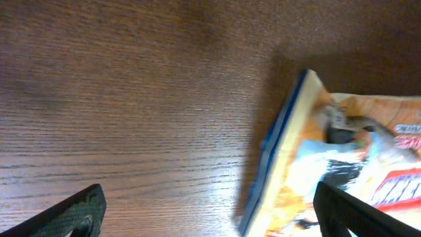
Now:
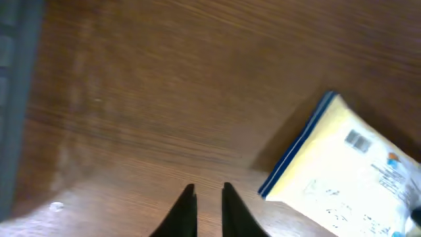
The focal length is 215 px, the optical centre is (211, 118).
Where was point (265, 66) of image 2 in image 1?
out of view
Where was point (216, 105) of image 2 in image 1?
[28, 66]
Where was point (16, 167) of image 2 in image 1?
out of view
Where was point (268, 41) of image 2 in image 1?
out of view
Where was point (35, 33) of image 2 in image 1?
out of view
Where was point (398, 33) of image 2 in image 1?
out of view
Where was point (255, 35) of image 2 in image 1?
out of view
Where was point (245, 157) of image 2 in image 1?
[130, 158]
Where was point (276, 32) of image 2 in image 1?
out of view
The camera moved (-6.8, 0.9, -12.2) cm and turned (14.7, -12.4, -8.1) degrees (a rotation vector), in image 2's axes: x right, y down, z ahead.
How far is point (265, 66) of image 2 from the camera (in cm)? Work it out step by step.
In image 1: out of view, so can't triangulate
Depth by eye ≈ 24.4 cm
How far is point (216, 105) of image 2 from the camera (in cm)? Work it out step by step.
In image 1: (28, 66)
Lens distortion: small
Without the rotation = (28, 66) rotated by (-14.7, 12.4, 8.1) degrees = (105, 107)
Disparity in x = 105 - 216 = -111 px
Pixels from centre = 105 - 211 = -106 px
Depth = (focal length * move right - pixels from centre * move ahead) / disparity = (215 * (-6.8) - (-106) * (-12.2)) / (-111) = (-1462 - 1293.2) / (-111) = -2755.2 / (-111) = 24.8 cm
